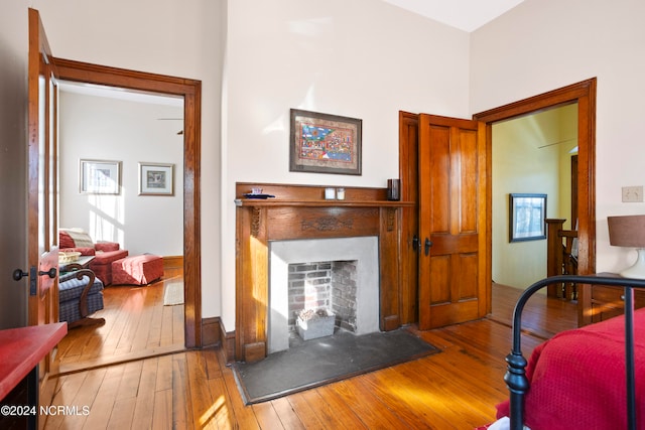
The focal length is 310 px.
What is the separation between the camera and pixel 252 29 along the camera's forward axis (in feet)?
8.42

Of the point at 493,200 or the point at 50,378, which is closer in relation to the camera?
the point at 50,378

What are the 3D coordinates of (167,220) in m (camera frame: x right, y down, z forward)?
(-3.08, 0.10, 6.11)

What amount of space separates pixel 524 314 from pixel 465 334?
43.6 inches

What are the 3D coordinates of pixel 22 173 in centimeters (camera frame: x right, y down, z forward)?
(-212, -29, 217)

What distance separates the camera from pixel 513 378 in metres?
1.06

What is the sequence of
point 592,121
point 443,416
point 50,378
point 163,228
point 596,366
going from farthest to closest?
1. point 163,228
2. point 592,121
3. point 50,378
4. point 443,416
5. point 596,366

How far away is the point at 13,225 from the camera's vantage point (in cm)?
208

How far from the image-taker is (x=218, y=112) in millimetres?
2828

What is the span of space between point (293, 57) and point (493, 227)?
4.03 meters

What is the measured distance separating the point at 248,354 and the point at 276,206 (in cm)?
121

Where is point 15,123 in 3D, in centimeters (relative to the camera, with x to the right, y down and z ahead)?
(-213, -64, 213)

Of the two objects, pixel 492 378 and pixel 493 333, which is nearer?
pixel 492 378

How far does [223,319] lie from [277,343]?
0.52 meters

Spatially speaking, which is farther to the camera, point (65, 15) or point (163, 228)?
point (163, 228)

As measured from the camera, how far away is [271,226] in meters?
2.58

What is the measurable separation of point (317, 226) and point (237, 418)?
1.52m

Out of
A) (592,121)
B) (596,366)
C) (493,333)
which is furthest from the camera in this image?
(493,333)

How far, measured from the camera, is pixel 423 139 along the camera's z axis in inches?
124

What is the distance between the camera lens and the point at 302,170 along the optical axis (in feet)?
9.12

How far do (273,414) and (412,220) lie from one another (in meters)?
2.29

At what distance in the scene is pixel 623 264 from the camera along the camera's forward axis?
7.97 ft

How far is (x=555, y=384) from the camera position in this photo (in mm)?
1011
